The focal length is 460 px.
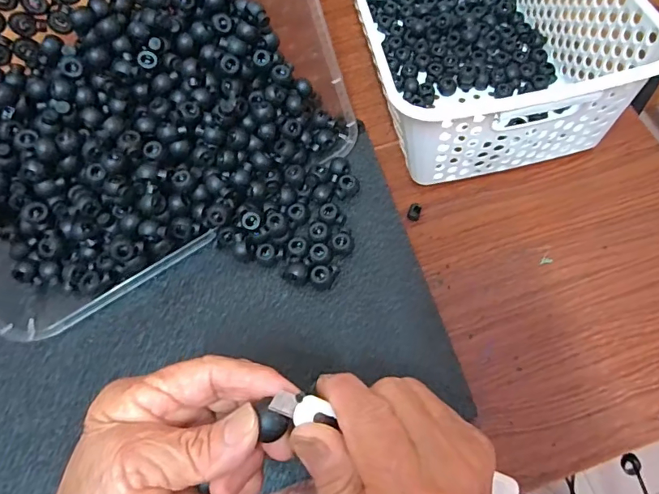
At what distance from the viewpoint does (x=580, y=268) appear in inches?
13.46

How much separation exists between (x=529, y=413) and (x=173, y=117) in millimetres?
335

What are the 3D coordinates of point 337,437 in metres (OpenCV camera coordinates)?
(0.005, 0.079, 0.202)

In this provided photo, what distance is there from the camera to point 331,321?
1.126 feet

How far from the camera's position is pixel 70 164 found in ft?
1.190

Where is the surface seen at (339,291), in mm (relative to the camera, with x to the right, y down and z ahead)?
(9, 33, 352)

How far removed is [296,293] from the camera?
35.7 centimetres

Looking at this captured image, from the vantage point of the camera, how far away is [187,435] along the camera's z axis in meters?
0.209

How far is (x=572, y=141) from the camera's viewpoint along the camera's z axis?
1.163ft

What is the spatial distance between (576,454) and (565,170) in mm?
221

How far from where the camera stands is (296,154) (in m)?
0.386

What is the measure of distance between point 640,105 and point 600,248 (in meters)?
0.624

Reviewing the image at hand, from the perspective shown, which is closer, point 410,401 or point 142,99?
point 410,401

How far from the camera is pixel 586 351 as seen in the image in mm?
319

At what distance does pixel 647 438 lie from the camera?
0.291m

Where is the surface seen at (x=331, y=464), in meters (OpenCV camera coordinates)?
(0.002, 0.089, 0.200)

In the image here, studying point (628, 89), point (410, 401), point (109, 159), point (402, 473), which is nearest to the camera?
point (402, 473)

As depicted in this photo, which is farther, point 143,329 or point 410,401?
point 143,329

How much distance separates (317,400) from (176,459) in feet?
0.196

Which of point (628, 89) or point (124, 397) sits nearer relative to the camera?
point (124, 397)

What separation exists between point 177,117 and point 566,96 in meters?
0.282

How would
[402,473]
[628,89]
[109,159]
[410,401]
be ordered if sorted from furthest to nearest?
[109,159]
[628,89]
[410,401]
[402,473]

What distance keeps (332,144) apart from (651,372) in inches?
11.87
